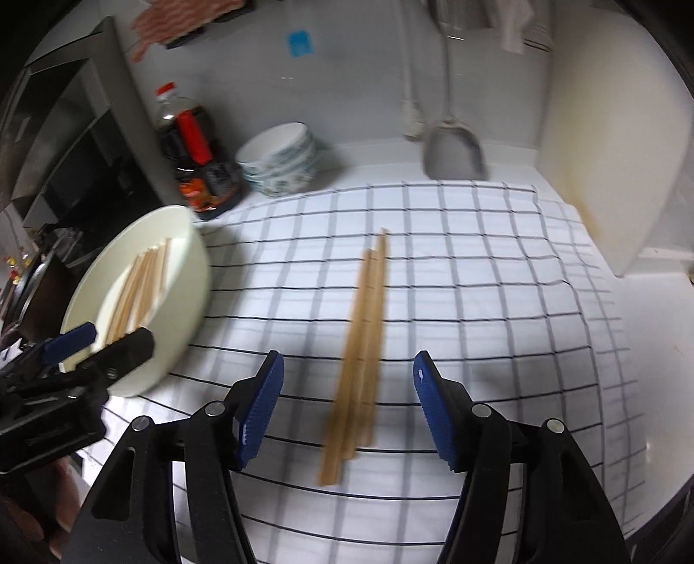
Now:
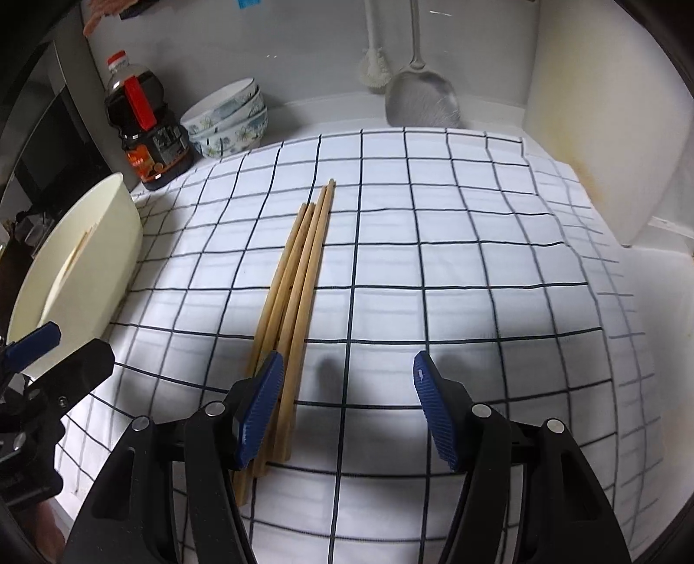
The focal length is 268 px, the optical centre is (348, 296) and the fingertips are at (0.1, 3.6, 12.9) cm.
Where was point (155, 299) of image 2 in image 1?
[236, 326]
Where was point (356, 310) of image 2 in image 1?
[413, 337]
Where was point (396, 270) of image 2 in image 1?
[440, 308]
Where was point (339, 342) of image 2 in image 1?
[402, 361]
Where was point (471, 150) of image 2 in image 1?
[494, 201]
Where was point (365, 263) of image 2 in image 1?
[417, 303]
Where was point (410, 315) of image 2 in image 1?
[451, 340]
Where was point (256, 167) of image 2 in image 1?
[314, 211]
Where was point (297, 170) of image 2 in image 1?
[353, 217]
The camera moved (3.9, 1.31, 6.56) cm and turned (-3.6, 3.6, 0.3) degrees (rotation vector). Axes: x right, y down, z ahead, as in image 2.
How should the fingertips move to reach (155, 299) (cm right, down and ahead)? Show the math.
Match in image 1: (236, 326)
Lens distortion: too large to triangulate
Depth ≈ 20.0 cm
Right of the camera ≈ -17.7 cm
Down from the camera ≈ 0.3 cm
Offset = (right, down, depth) - fingertips = (-17.7, 0.3, 20.0) - (0.1, 3.6, 12.9) = (-17.8, -3.3, 7.1) cm
Between the fingers? no
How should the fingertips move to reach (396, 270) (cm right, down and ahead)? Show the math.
Match in image 1: (440, 308)
Lens distortion: too large to triangulate
Depth ≈ 18.5 cm
Right of the camera = (x - centre x) * depth / focal length = (396 - 348) * 18.5 / 268 = 3.3 cm
Down from the camera = (y - centre y) * depth / focal length = (270 - 296) * 18.5 / 268 = -1.8 cm
Offset = (right, down, depth) - fingertips = (3.3, -1.8, 18.5) - (0.1, 3.6, 12.9) = (3.2, -5.4, 5.6) cm
Between the fingers? no
